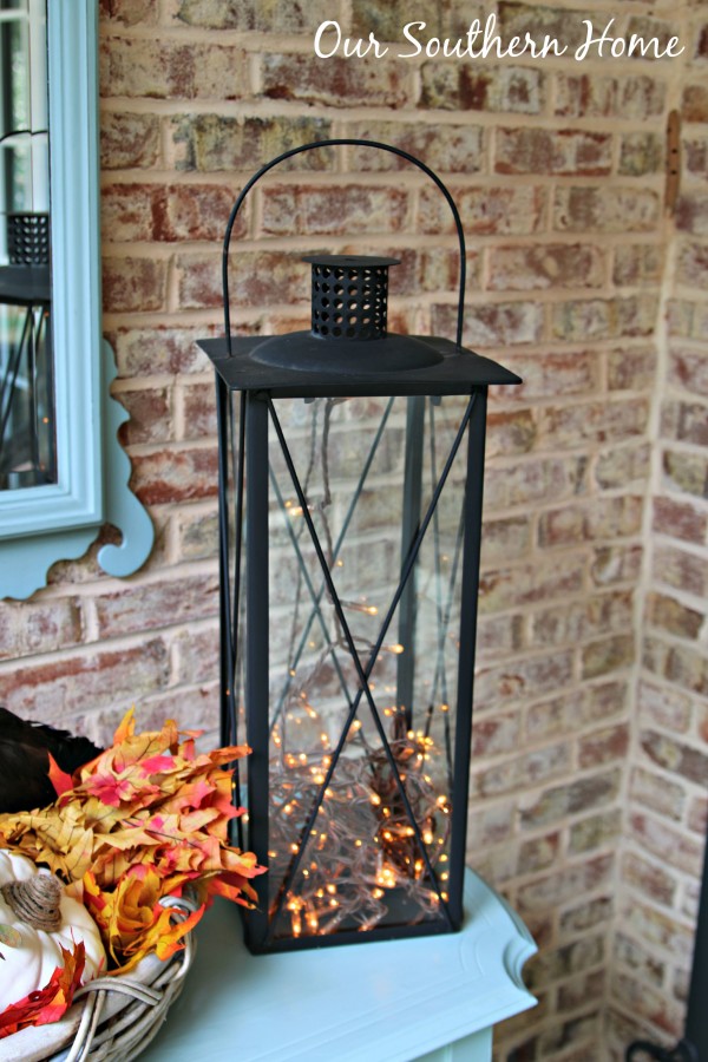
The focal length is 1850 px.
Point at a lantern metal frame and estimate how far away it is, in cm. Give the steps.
Pixel: (253, 551)
Opposite edges: (341, 138), (341, 941)
Size in the image = 941 − 138 = 803 px
True size ≈ 78.9 cm
Distance from the camera = focal length × true size ÷ size in the image = 1850 × 78.9 ÷ 803 = 181.8 cm
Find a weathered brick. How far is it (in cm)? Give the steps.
Pixel: (246, 142)
Opposite edges: (171, 142), (332, 149)
Size in the image = √((332 − 171)² + (149 − 142)²) = 161 px
True size ≈ 17.9 cm
Distance from the camera = focal length × true size ÷ size in the image = 1850 × 17.9 ÷ 161 = 205.7 cm
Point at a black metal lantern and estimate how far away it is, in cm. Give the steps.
Pixel: (353, 605)
Opposite edges: (347, 139), (353, 936)
Size in the image = √((353 − 347)² + (936 − 139)²) = 797 px
True size ≈ 80.2 cm
Distance from the camera = focal length × true size ÷ size in the image = 1850 × 80.2 ÷ 797 = 186.2 cm
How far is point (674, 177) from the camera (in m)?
2.432
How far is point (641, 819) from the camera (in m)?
2.691
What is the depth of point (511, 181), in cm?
229.2
